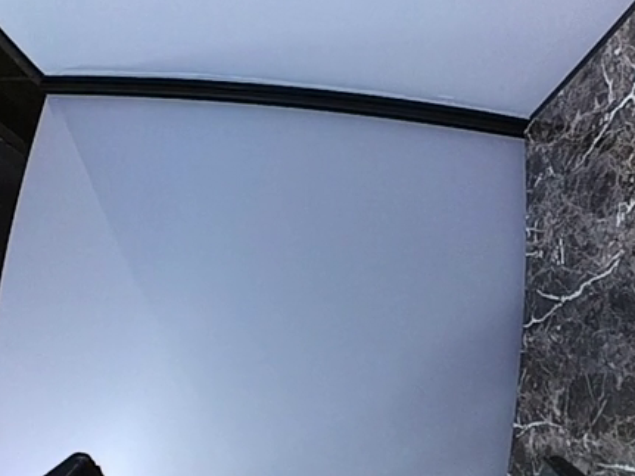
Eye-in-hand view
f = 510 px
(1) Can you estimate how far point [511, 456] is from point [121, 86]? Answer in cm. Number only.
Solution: 95.5
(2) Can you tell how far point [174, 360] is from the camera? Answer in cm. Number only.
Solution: 80.2
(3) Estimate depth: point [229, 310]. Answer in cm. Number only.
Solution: 82.1
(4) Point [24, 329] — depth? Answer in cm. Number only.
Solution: 80.7
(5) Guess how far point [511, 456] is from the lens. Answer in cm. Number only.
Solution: 72.1
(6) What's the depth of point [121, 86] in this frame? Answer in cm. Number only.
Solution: 89.0
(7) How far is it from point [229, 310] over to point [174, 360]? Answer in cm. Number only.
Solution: 12.6
